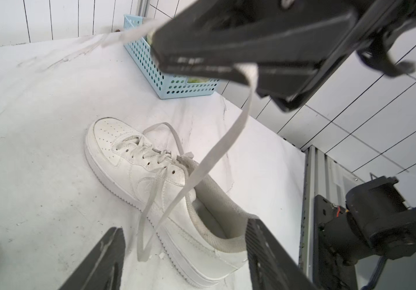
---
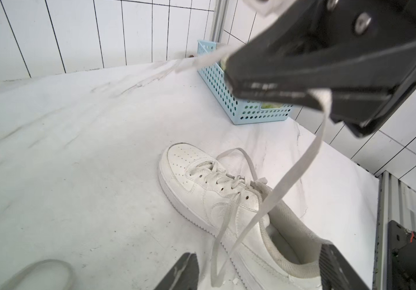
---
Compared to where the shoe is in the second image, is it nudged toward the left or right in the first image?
left
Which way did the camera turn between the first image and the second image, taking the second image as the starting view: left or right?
right
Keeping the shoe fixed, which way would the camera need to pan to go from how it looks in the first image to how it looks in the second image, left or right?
left
